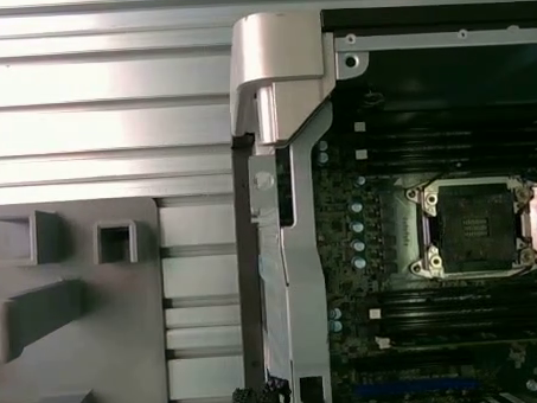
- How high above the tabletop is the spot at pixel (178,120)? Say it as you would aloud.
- Zero centimetres.
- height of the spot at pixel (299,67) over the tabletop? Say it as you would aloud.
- Seventeen centimetres.
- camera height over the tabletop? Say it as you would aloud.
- Thirty-seven centimetres.
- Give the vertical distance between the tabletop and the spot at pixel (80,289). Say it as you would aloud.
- Zero centimetres.
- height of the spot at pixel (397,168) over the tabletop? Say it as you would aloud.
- Two centimetres.
